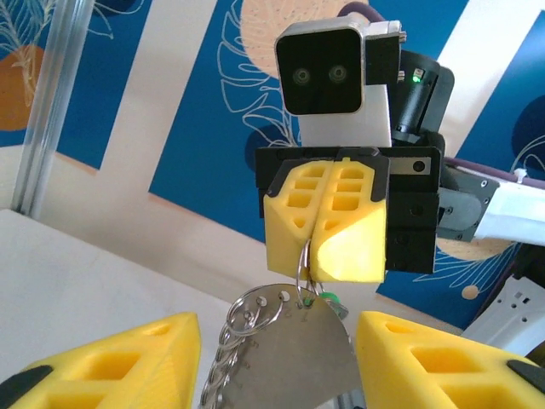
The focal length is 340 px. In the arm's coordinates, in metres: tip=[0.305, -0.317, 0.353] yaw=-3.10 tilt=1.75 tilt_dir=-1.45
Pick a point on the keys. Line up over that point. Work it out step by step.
Keys: pixel (289, 341)
Where the gripper would land: below the image
Offset right in the image ≈ 0.011 m
Offset up in the image ≈ 0.021 m
Image right, in the arm's axes = (cos(yaw), sin(yaw)) = (cos(-3.10), sin(-3.10)) = (-0.999, -0.042)
Image up, in the arm's axes = (-sin(yaw), cos(yaw)) = (0.042, -0.999)
Move = offset right × image right + offset up × image up = 0.011 × (-0.999, -0.042) + 0.021 × (0.042, -0.999) = (-0.010, -0.021) m
New position = tip + move = (0.305, -0.317) + (-0.010, -0.021) = (0.295, -0.338) m
Length of the move = √((-0.010)² + (-0.021)²) = 0.023 m
Already lined up (within 0.02 m)? 0.023 ≥ 0.02, so no
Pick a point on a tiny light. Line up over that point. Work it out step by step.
Tiny light: pixel (415, 78)
Where the gripper would land: below the image
Offset right in the image ≈ 0.057 m
Offset up in the image ≈ 0.162 m
Image right, in the arm's axes = (cos(yaw), sin(yaw)) = (cos(-3.10), sin(-3.10)) = (-0.999, -0.042)
Image up, in the arm's axes = (-sin(yaw), cos(yaw)) = (0.042, -0.999)
Move = offset right × image right + offset up × image up = 0.057 × (-0.999, -0.042) + 0.162 × (0.042, -0.999) = (-0.050, -0.164) m
New position = tip + move = (0.305, -0.317) + (-0.050, -0.164) = (0.255, -0.481) m
Length of the move = √((-0.050)² + (-0.164)²) = 0.171 m
Already lined up (within 0.02 m)? 0.171 ≥ 0.02, so no
